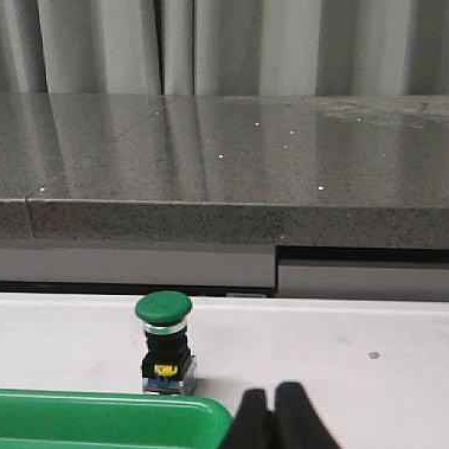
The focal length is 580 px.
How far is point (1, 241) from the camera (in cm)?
55.5
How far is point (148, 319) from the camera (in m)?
0.380
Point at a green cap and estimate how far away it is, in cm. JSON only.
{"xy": [167, 307], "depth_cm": 38.7}
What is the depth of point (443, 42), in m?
0.959
